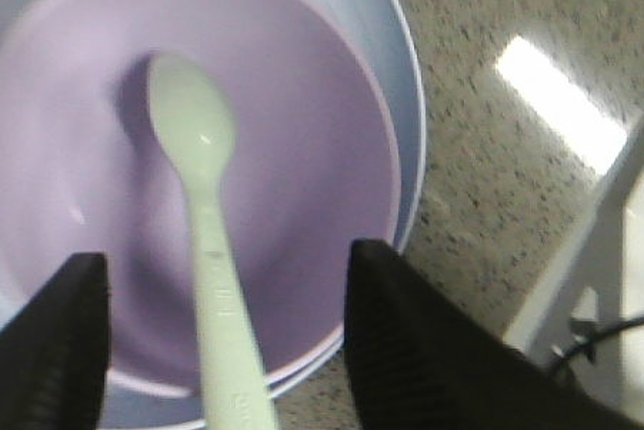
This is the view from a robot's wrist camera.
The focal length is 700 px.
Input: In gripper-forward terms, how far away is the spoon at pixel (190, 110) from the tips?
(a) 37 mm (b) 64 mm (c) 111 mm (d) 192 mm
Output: c
